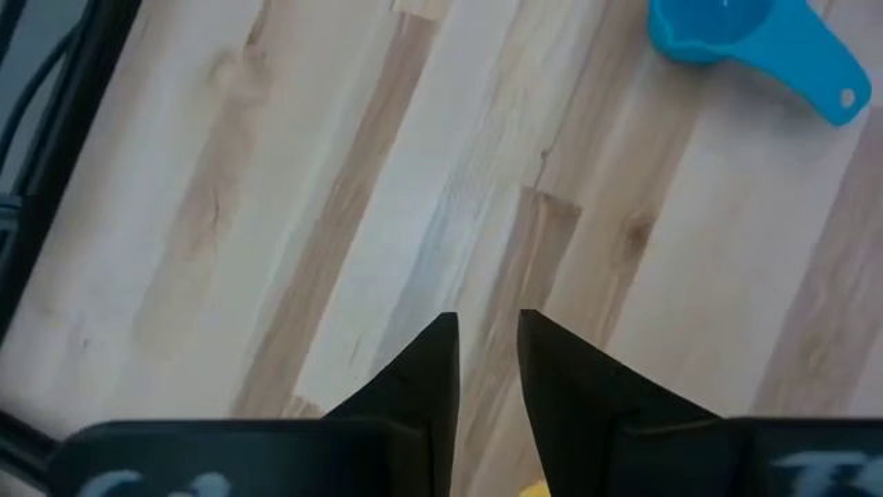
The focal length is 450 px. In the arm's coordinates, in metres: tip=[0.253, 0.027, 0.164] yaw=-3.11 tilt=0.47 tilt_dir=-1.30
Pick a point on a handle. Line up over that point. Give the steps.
Handle: at (792, 47)
Going straight down, the gripper lands at: (497, 314)
Error right in the picture ≈ 0.162 m
Error up in the picture ≈ 0.142 m
Picture right, in the arm's axes = (cos(yaw), sin(yaw)) = (cos(-3.11), sin(-3.11)) = (-1.000, -0.032)
Picture up, in the arm's axes = (-sin(yaw), cos(yaw)) = (0.032, -1.000)
Move = error right × picture right + error up × picture up = 0.162 × (-1.000, -0.032) + 0.142 × (0.032, -1.000) = (-0.157, -0.147) m
New position = tip + move = (0.253, 0.027) + (-0.157, -0.147) = (0.096, -0.120) m
Distance to move = √((-0.157)² + (-0.147)²) = 0.215 m
Already lined up (within 0.02 m)? 0.215 ≥ 0.02, so no
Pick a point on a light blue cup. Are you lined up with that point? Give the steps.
Light blue cup: at (767, 33)
Going straight down, the gripper lands at: (497, 314)
Error right in the picture ≈ 0.149 m
Error up in the picture ≈ 0.150 m
Picture right, in the arm's axes = (cos(yaw), sin(yaw)) = (cos(-3.11), sin(-3.11)) = (-1.000, -0.032)
Picture up, in the arm's axes = (-sin(yaw), cos(yaw)) = (0.032, -1.000)
Move = error right × picture right + error up × picture up = 0.149 × (-1.000, -0.032) + 0.150 × (0.032, -1.000) = (-0.144, -0.155) m
New position = tip + move = (0.253, 0.027) + (-0.144, -0.155) = (0.109, -0.128) m
Distance to move = √((-0.144)² + (-0.155)²) = 0.212 m
Lined up (within 0.02 m)? 0.212 ≥ 0.02, so no
